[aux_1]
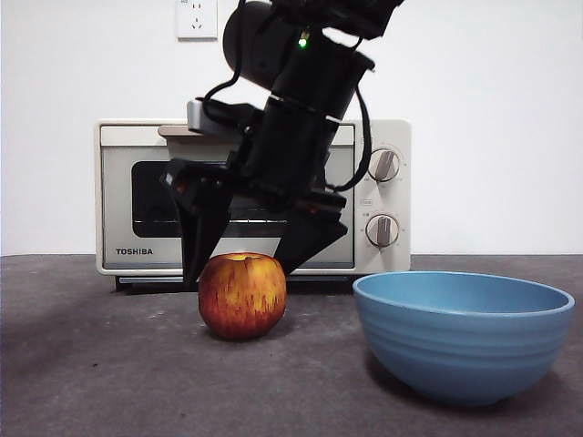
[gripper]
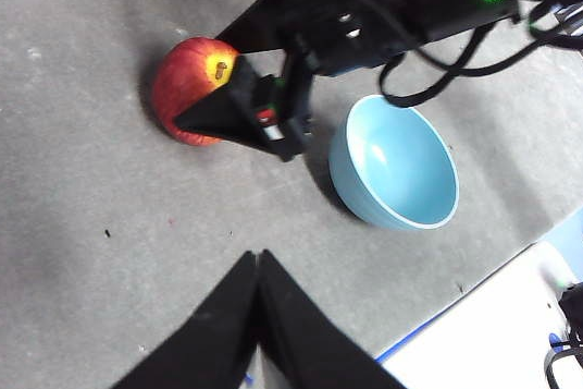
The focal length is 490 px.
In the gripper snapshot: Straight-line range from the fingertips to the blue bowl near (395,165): 36.8 centimeters.
